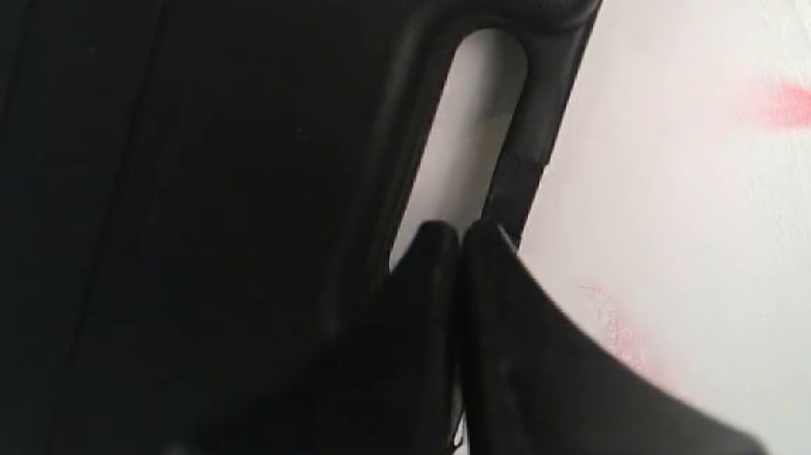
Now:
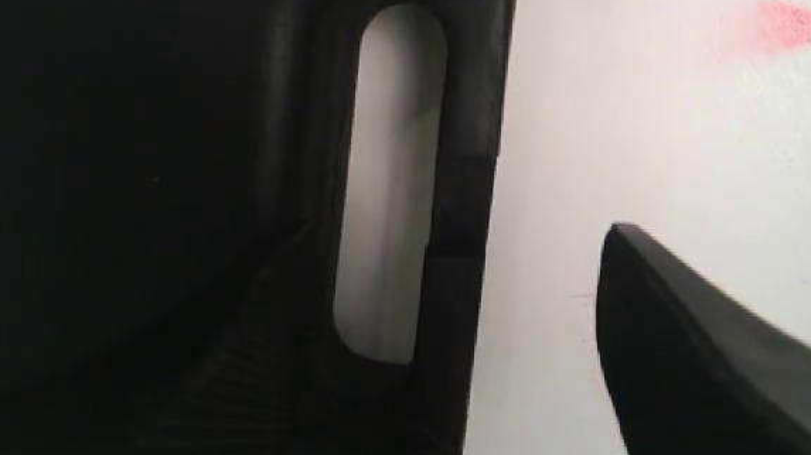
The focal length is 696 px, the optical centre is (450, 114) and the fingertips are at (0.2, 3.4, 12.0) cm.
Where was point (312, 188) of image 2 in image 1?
[402, 159]
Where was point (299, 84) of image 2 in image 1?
[411, 79]
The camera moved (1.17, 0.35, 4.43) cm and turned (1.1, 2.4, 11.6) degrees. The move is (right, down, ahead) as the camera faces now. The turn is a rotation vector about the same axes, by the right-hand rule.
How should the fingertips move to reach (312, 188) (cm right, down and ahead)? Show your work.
Same point in image 1: (402, 159)
Lens distortion: small
Corrected for the turn = (402, 159) rotated by (-1.1, -2.4, -11.6) degrees = (384, 184)
Shift in x = 384 - 312 = 72 px
Pixels from centre = 384 - 450 = -66 px
Depth = (focal length * move right - pixels from centre * move ahead) / shift = (696 * 1.17 - (-66) * 4.43) / 72 = (814.32 - (-292.38)) / 72 = 1106.7 / 72 = 15.4 cm
Right of the camera = (x - centre x) * depth / focal length = (312 - 450) * 15.4 / 696 = -3.1 cm
Down from the camera = (y - centre y) * depth / focal length = (188 - 114) * 15.4 / 696 = 1.6 cm
From the fingertips = (right, down, depth) - fingertips = (-3.1, 1.6, 15.4) - (0.2, 3.4, 12.0) = (-3.3, -1.8, 3.4) cm
Between the fingers? no
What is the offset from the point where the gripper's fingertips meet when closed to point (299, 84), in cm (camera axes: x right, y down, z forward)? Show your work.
Same point in image 1: (411, 79)
Lens distortion: small
Corrected for the turn = (411, 79) rotated by (-1.1, -2.4, -11.6) degrees = (377, 104)
Shift in x = 377 - 299 = 78 px
Pixels from centre = 377 - 450 = -73 px
Depth = (focal length * move right - pixels from centre * move ahead) / shift = (696 * 1.17 - (-73) * 4.43) / 78 = (814.32 - (-323.39)) / 78 = 1137.71 / 78 = 14.6 cm
Right of the camera = (x - centre x) * depth / focal length = (299 - 450) * 14.6 / 696 = -3.2 cm
Down from the camera = (y - centre y) * depth / focal length = (84 - 114) * 14.6 / 696 = -0.6 cm
From the fingertips = (right, down, depth) - fingertips = (-3.2, -0.6, 14.6) - (0.2, 3.4, 12.0) = (-3.4, -4.0, 2.6) cm
Between the fingers? no
